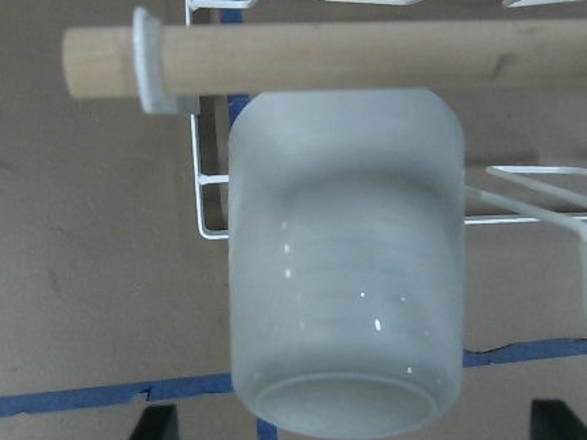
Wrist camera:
Query: Can you tell how much farther the camera is from the surface at (54,332) than from the surface at (348,373)? Report lengths in cm.
Result: Depth difference is 15.8cm.
Query: Which is the far one, the surface at (408,397) or the surface at (225,278)?
Result: the surface at (225,278)
Query: Q: distance between the surface at (225,278) and the surface at (298,407)? Report lengths in cm.
Result: Close to 15.0cm.
